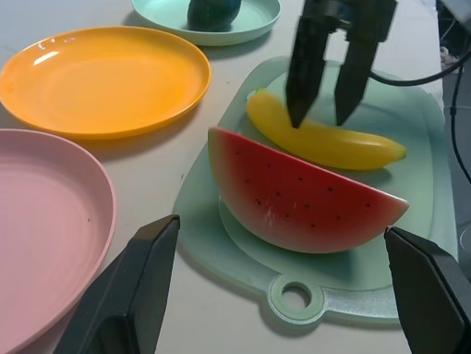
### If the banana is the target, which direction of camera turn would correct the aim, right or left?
right

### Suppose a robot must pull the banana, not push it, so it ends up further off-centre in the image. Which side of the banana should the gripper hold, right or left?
right

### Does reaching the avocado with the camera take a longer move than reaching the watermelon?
yes

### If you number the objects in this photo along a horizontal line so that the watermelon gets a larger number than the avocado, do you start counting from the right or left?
left

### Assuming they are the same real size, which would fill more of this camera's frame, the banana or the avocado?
the banana

